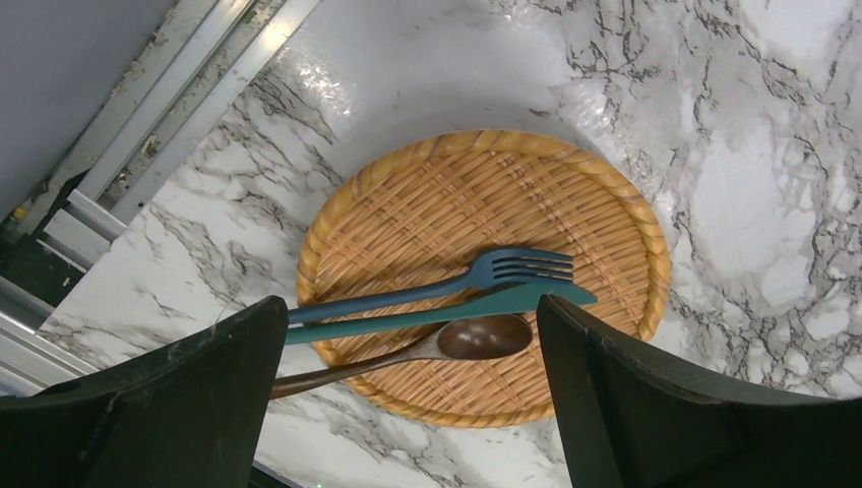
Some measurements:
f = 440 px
The vertical direction in the picture that takes the blue fork at (x=510, y=264) to the brown spoon at (x=483, y=338) is down.
To line up with the blue fork at (x=510, y=264), the gripper should sidestep right.
Direction to move the gripper sideways, toward the teal utensil at (x=512, y=300): right.
